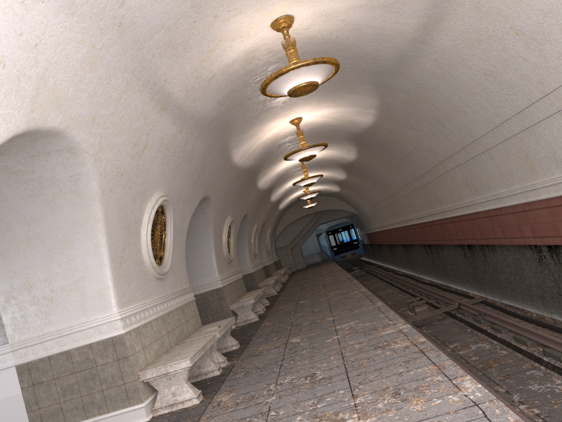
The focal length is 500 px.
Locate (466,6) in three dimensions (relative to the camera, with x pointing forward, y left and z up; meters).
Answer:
(5.49, -2.03, 2.24)

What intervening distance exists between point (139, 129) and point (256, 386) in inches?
125

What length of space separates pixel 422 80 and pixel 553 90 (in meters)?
2.52

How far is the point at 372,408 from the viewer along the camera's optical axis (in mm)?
3765

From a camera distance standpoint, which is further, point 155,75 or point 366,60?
point 366,60

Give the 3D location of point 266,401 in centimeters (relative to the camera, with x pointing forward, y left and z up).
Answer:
(478, 14, -182)

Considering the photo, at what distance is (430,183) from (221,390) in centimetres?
844

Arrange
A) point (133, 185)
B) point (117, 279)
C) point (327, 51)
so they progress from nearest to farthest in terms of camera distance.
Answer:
point (117, 279)
point (133, 185)
point (327, 51)

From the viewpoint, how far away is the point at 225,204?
40.1ft

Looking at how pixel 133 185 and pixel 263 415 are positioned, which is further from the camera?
pixel 133 185

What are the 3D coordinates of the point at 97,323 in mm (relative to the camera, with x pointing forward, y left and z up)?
(5504, 2016, -1245)

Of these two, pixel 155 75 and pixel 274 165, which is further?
pixel 274 165

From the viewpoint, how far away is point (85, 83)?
14.1 feet

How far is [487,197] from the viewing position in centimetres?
913

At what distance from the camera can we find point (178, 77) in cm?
583

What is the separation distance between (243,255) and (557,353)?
39.7 feet

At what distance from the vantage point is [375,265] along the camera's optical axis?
1133 inches

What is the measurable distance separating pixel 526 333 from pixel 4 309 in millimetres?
7135

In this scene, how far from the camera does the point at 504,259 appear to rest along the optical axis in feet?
31.5

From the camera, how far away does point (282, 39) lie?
6643mm

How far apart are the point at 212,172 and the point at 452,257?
279 inches

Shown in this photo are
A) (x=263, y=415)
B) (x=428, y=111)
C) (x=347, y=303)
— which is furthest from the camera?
(x=347, y=303)

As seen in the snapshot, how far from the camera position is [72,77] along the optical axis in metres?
4.08
